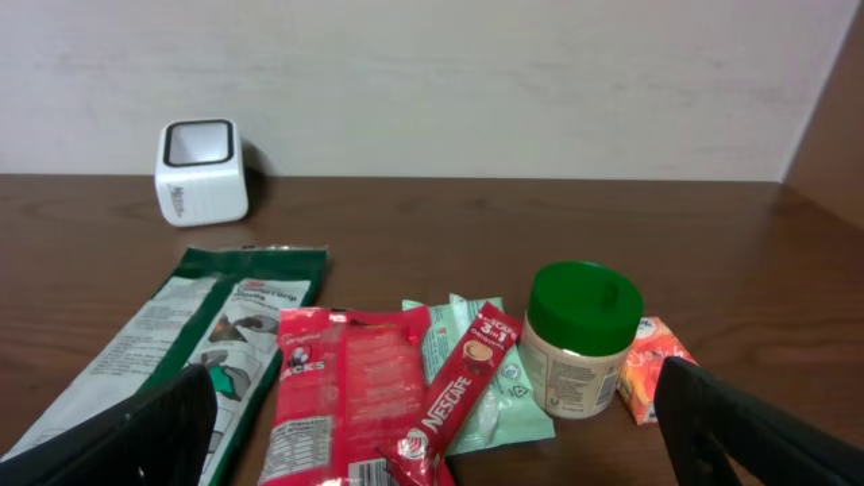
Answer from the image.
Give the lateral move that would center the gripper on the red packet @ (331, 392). To be in line with the red packet @ (331, 392), the fingertips should slide 0.058 m to the left.
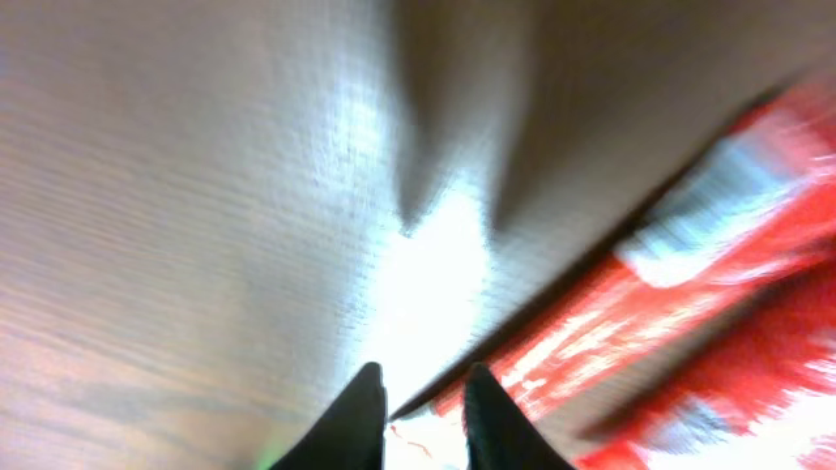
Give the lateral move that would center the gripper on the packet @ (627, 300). To be in line with the packet @ (627, 300), the fingertips should slide 0.055 m to the right.
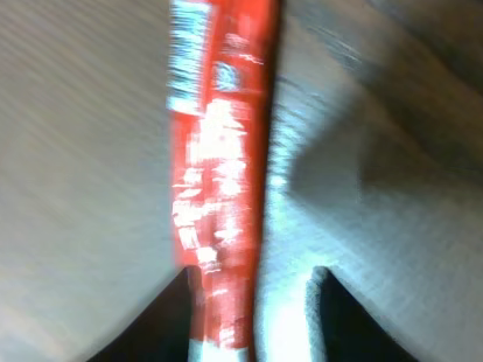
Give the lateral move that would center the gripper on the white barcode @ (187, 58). To be in line with the white barcode @ (187, 58), the fingertips should slide 0.019 m to the left.
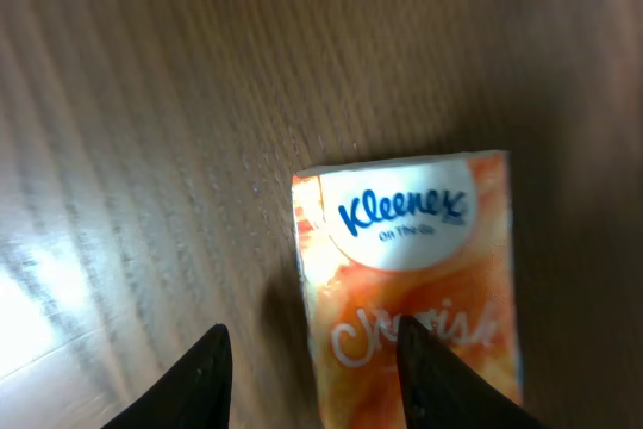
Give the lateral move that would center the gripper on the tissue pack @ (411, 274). To be in line with the tissue pack @ (411, 274), the fingertips should slide 0.025 m to the right.
